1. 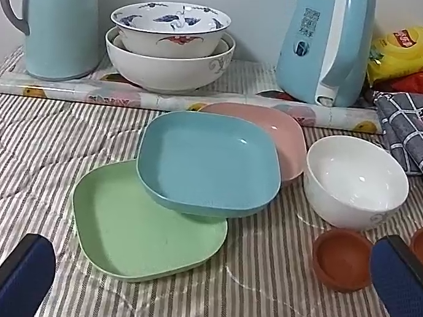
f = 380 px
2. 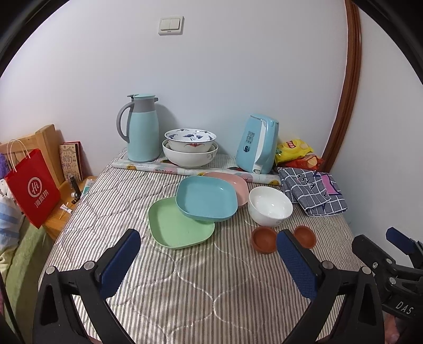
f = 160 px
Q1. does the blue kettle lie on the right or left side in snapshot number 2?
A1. left

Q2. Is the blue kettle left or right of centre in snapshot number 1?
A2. left

